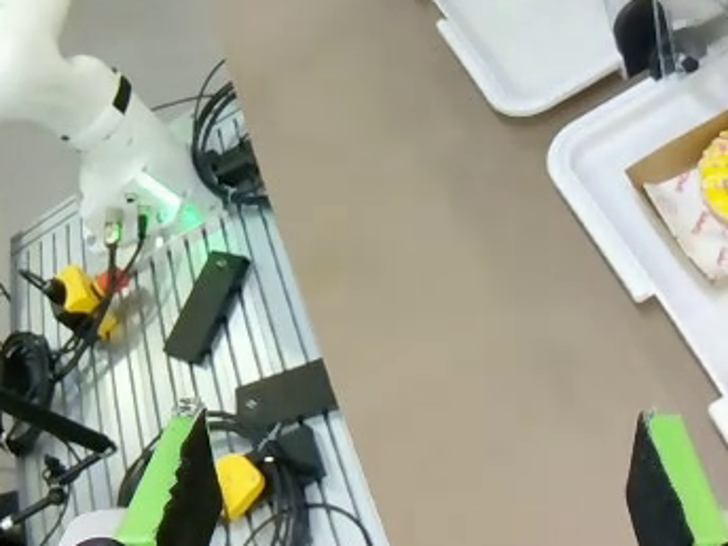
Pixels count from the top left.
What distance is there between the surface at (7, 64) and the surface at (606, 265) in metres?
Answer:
About 0.689 m
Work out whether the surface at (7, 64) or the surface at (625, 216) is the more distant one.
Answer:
The surface at (7, 64)
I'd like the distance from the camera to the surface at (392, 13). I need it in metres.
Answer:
About 0.867 m
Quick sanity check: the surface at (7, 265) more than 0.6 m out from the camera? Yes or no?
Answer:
Yes
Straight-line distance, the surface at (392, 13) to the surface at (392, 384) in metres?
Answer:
About 0.459 m
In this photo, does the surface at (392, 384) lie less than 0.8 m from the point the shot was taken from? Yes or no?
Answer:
Yes
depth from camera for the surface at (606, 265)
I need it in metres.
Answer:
About 0.602 m
